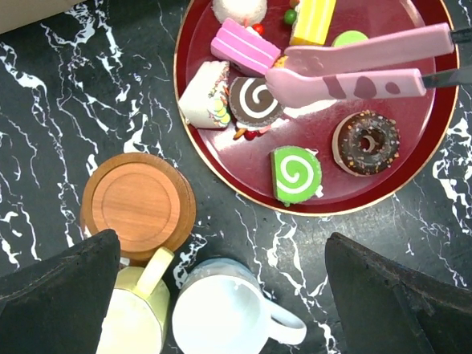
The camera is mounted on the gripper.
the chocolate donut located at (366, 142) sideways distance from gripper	6.0 inches to the right.
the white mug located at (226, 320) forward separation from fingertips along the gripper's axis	1.4 inches.
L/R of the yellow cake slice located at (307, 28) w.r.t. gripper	Right.
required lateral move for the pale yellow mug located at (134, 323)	Left.
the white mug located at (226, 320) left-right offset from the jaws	0.1 inches to the right.
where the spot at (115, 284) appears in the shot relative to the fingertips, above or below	Below.
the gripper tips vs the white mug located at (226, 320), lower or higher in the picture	Higher.
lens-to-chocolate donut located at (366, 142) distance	14.6 inches.
